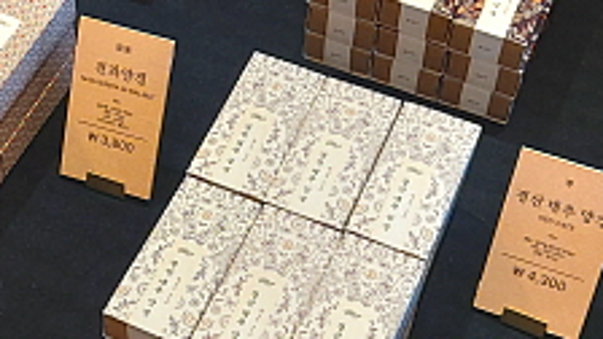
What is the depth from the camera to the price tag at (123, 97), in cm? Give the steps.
Opposite edges: (128, 27), (103, 188)
Physical size parallel to the image plane ~ 8.6 cm
Size in the image = sqrt((128 - 103)**2 + (188 - 27)**2) = 163 px
Focal length ~ 1240 px
Depth = focal length * physical size / size in the image = 1240 * 8.6 / 163 = 65.4 cm
